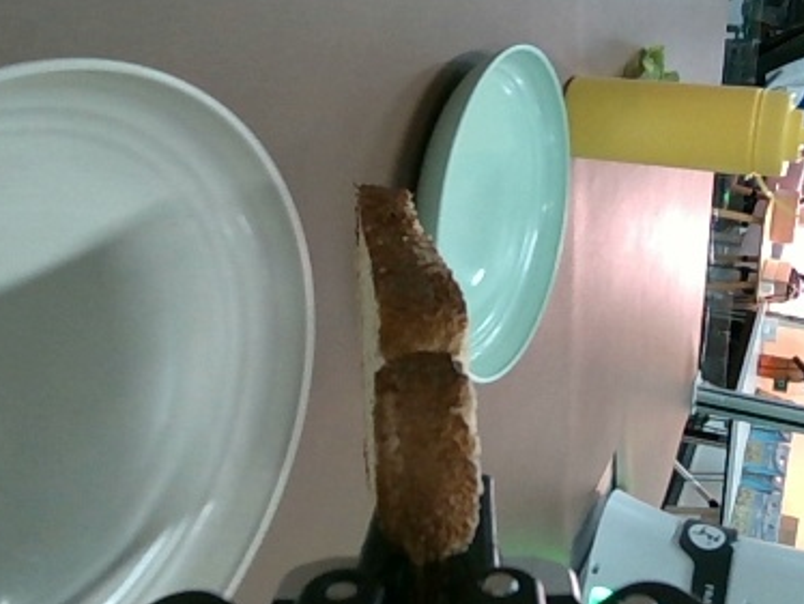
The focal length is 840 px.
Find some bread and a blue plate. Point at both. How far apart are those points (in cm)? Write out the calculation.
Bread: at (422, 398), depth ≈ 13.7 cm
Blue plate: at (497, 162), depth ≈ 53.1 cm
Gap across the image ≈ 6.3 cm
Depth gap = 53.1 - 13.7 = 39.4 cm
Straight-line distance = sqrt(gap across the image^2 + depth gap^2) = sqrt(6.3^2 + 39.4^2) = 39.9 cm
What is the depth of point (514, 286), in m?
0.568
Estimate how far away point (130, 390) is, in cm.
26.3
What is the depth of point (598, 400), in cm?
87.8
